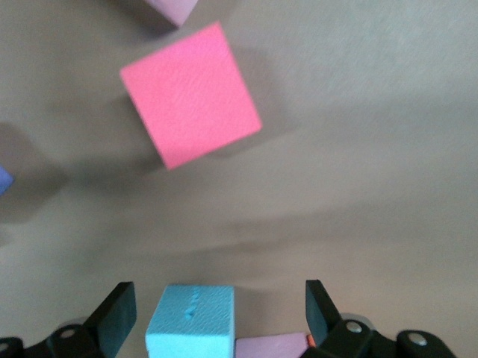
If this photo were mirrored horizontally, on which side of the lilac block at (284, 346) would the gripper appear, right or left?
right
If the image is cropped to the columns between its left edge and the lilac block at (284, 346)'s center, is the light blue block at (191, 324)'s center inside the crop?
yes
